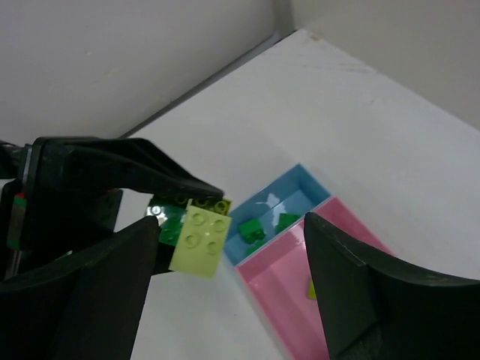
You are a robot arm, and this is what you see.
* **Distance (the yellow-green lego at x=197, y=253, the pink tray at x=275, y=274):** 253mm
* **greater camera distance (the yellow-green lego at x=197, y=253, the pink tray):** The pink tray
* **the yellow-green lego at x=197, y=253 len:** 46mm
